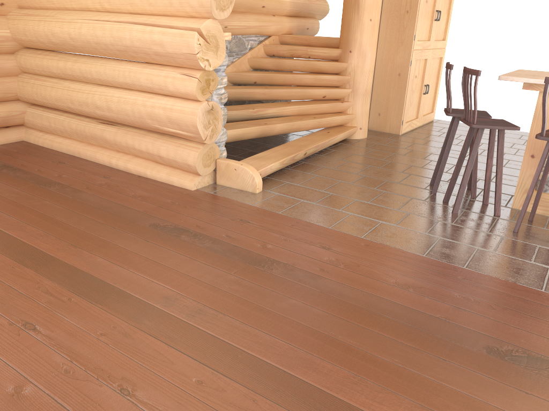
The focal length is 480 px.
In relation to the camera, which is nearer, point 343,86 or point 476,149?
point 476,149

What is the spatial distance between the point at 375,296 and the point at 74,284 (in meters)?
1.93

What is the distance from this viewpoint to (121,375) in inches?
90.0

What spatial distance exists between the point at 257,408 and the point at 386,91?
6484 millimetres

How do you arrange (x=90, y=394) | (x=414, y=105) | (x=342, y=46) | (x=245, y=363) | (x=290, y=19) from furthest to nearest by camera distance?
1. (x=414, y=105)
2. (x=290, y=19)
3. (x=342, y=46)
4. (x=245, y=363)
5. (x=90, y=394)

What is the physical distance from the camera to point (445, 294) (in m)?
3.12

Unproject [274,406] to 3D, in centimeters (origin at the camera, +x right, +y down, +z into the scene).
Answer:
(0, 91, 215)

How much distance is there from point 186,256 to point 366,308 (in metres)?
1.35

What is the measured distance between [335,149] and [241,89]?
1543mm

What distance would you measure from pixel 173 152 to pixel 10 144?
271cm

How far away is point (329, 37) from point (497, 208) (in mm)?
3907

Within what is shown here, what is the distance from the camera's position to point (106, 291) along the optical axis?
9.77ft

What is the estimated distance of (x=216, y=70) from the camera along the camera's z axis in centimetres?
471

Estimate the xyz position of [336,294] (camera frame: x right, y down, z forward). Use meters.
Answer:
(0.40, 0.57, 3.07)

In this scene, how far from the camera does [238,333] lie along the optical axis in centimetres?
263

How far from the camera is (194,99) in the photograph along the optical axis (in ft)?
14.9

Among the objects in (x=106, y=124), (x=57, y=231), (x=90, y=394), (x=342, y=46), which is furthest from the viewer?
(x=342, y=46)

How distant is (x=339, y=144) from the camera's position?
695cm

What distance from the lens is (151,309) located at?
281 cm

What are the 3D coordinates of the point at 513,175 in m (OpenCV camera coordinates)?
(2.94, -0.37, 5.84)

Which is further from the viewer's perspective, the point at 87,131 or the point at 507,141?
the point at 507,141

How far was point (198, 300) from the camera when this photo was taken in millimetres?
2927

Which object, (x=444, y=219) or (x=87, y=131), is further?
(x=87, y=131)
